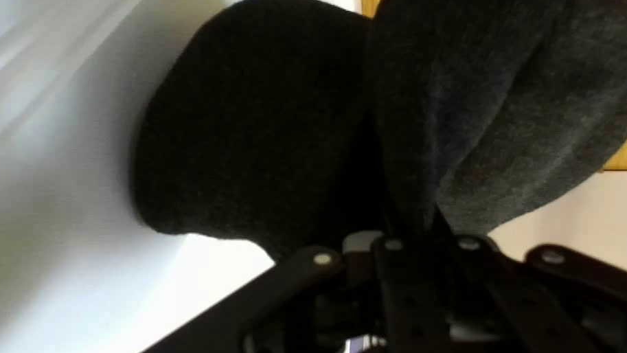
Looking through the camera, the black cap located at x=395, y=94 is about 14.1 cm away.
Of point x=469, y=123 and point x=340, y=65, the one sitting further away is point x=340, y=65.
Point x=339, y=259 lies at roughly 12.1 cm from the camera.
